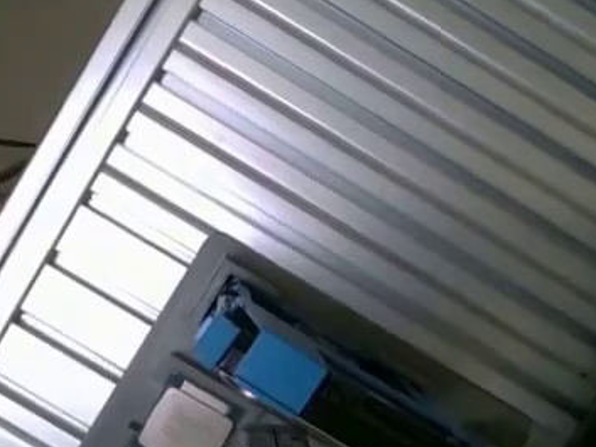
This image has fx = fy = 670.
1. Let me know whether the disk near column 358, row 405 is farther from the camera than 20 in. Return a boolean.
False
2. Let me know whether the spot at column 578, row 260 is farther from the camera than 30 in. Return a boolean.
False
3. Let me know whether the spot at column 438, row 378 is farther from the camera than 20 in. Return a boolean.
False
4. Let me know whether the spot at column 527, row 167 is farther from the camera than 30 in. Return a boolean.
False
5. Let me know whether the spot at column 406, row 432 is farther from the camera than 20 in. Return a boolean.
False
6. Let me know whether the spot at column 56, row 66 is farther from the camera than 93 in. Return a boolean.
False
